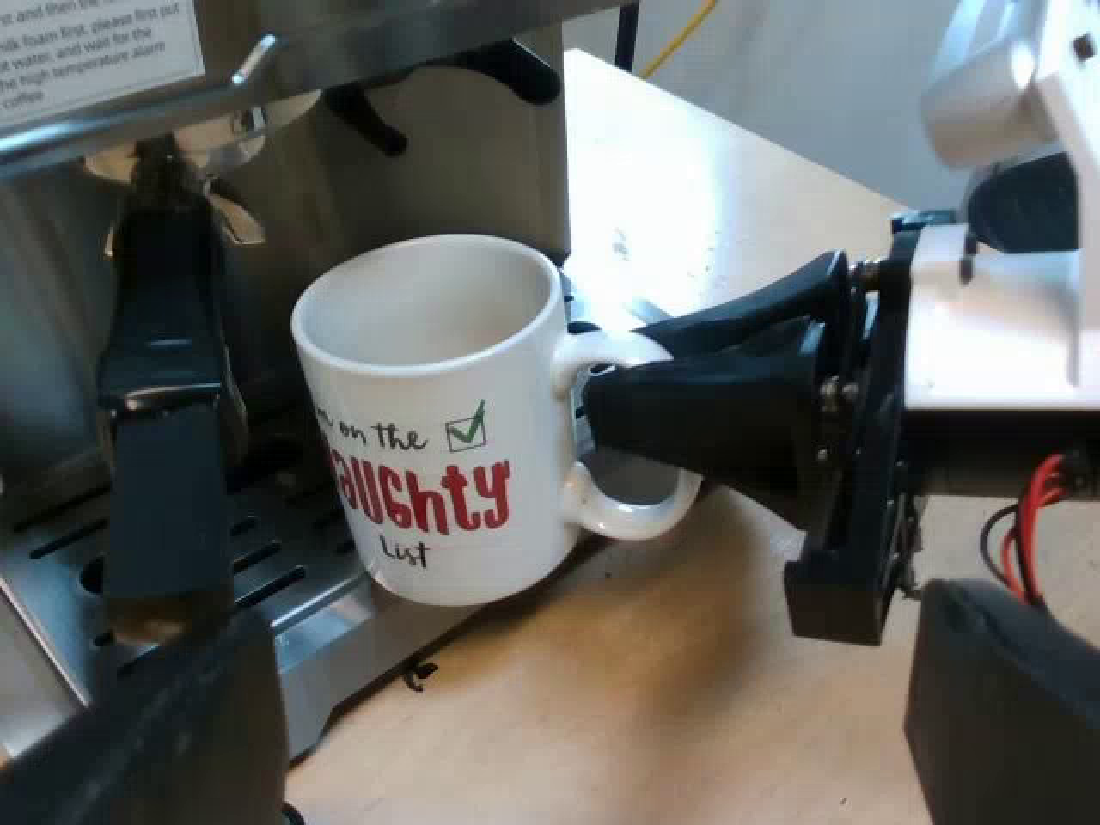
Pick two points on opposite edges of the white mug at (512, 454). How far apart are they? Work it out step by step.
True span ≈ 11.3 cm
Edge pixels: (448, 236), (548, 573)
Apparent span = sqrt((548 - 448)^2 + (573 - 236)^2) = 352 px
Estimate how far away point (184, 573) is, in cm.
17.8
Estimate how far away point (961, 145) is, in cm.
23.0
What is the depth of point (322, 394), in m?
0.291
